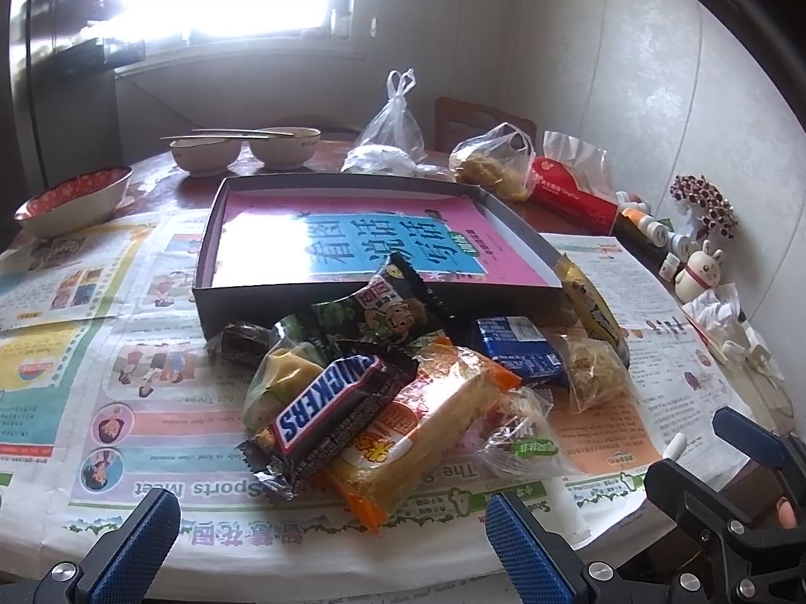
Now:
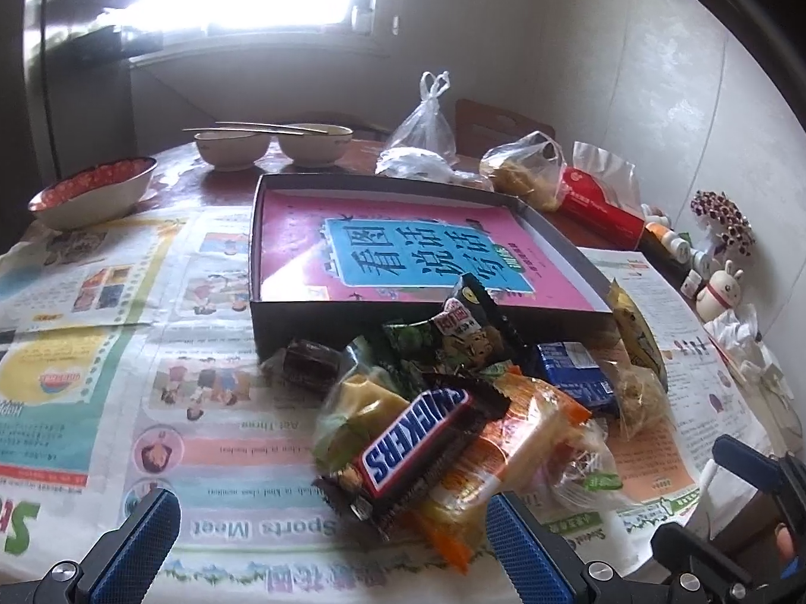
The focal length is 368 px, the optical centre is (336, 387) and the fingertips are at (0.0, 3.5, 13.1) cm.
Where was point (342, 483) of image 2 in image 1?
[260, 444]
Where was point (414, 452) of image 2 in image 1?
[321, 413]
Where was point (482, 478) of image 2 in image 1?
[394, 440]
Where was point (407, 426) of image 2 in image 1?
[318, 390]
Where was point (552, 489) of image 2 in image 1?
[478, 455]
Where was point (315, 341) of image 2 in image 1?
[250, 321]
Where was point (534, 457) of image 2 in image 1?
[456, 421]
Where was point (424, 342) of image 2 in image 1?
[347, 317]
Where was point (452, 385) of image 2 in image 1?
[364, 352]
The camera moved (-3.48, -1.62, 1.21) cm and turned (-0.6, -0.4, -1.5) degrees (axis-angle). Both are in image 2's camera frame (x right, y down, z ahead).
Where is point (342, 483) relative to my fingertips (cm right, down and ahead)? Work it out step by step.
Match in image 1: (260, 444)
Lens distortion: small
With the camera's turn undone = (260, 444) rotated by (0.6, 0.4, 1.5) degrees = (261, 438)
Parallax in x = 261 - 342 = -81 px
Pixels from centre = 261 - 336 = -75 px
Depth = (focal length × move right - pixels from centre × move ahead) / parallax = (368 × (-3.48) - (-75) × 1.21) / (-81) = (-1280.64 - (-90.75)) / (-81) = -1189.89 / (-81) = 14.7 cm
Right of the camera = (x - centre x) × depth / focal length = (342 - 336) × 14.7 / 368 = 0.2 cm
Down from the camera = (y - centre y) × depth / focal length = (483 - 387) × 14.7 / 368 = 3.8 cm
From the fingertips = (right, down, depth) - fingertips = (0.2, 3.8, 14.7) - (0.0, 3.5, 13.1) = (0.2, 0.3, 1.6) cm
Would the fingertips close on that exact spot? maybe
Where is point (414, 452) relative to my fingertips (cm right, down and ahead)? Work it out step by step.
Match in image 1: (321, 413)
Lens distortion: small
With the camera's turn undone = (321, 413) rotated by (0.6, 0.4, 1.5) degrees = (323, 409)
Parallax in x = 323 - 414 = -91 px
Pixels from centre = 323 - 336 = -13 px
Depth = (focal length × move right - pixels from centre × move ahead) / parallax = (368 × (-3.48) - (-13) × 1.21) / (-91) = (-1280.64 - (-15.73)) / (-91) = -1264.91 / (-91) = 13.9 cm
Right of the camera = (x - centre x) × depth / focal length = (414 - 336) × 13.9 / 368 = 2.9 cm
Down from the camera = (y - centre y) × depth / focal length = (452 - 387) × 13.9 / 368 = 2.5 cm
From the fingertips = (right, down, depth) - fingertips = (2.9, 2.5, 13.9) - (0.0, 3.5, 13.1) = (2.9, -1.0, 0.8) cm
Would the fingertips close on that exact spot? maybe
